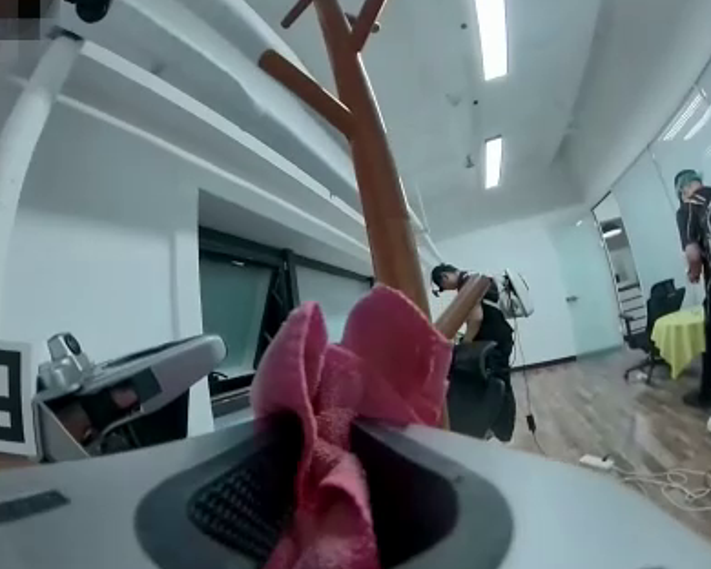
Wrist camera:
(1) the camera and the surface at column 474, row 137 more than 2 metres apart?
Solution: yes
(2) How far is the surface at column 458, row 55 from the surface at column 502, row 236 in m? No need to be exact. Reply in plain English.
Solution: Straight line: 2.9 metres.
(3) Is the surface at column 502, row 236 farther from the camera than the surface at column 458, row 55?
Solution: yes
